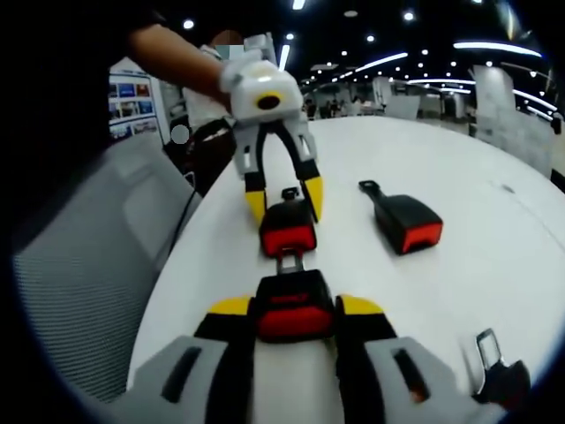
Query: whats closer to the camera the spot at [371, 227] or the spot at [327, 310]
[1] the spot at [327, 310]
[2] the spot at [371, 227]
Result: [1] the spot at [327, 310]
Query: Camera-to-spot at [350, 94] range?
[1] 395.6 inches
[2] 191.7 inches
Result: [2] 191.7 inches
Query: Is it the case that the spot at [303, 82] is closer to the camera than the spot at [210, 225]?
[1] Yes
[2] No
Result: [2] No
Query: From the camera's point of view, which is nearer: the spot at [172, 224] or the spot at [298, 118]?
[1] the spot at [298, 118]
[2] the spot at [172, 224]
Result: [1] the spot at [298, 118]
Query: Determine the distance from the spot at [350, 94] to the spot at [298, 118].
[1] 536.1 inches
[2] 250.5 inches
Result: [2] 250.5 inches
